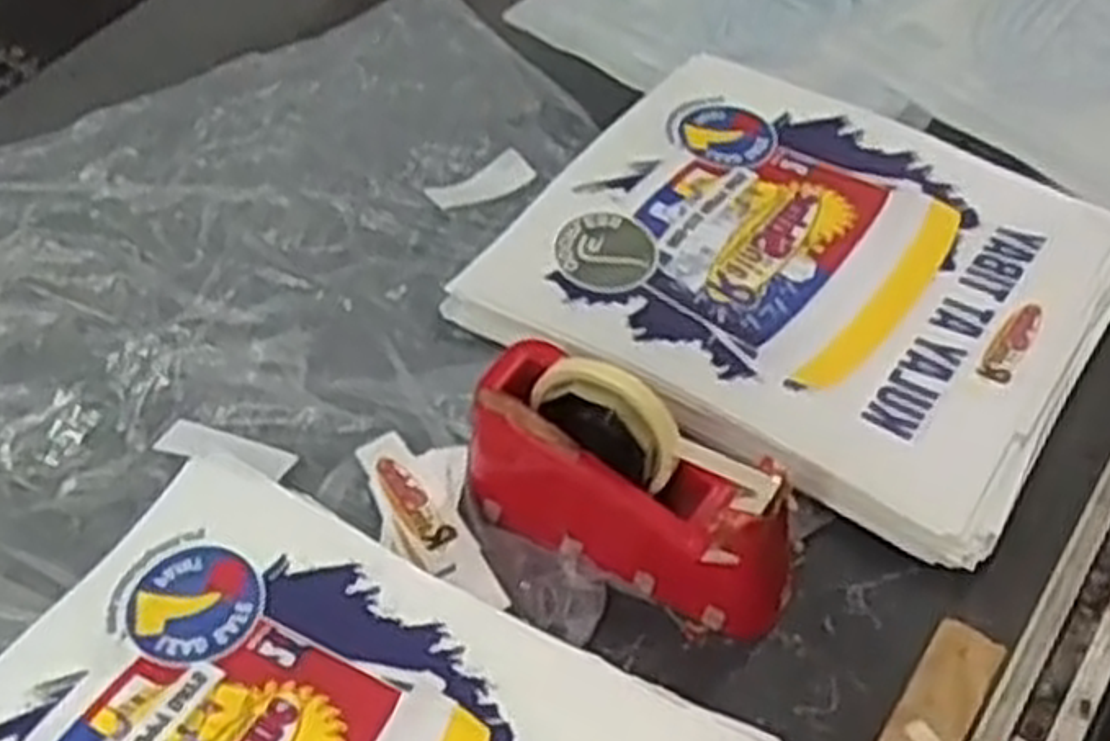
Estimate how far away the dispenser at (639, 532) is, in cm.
72.4
